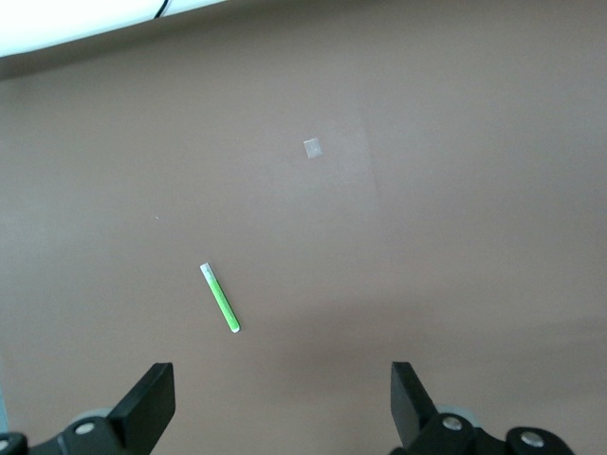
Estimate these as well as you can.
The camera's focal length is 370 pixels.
* **pixel x=430, y=131 depth estimate:** 23.8 inches
* **pixel x=176, y=382 z-depth:** 26.3 inches
* **camera range to pixel x=42, y=404:** 27.5 inches
* **proximity winner pixel x=438, y=431 vs pixel x=510, y=234:** pixel x=438, y=431
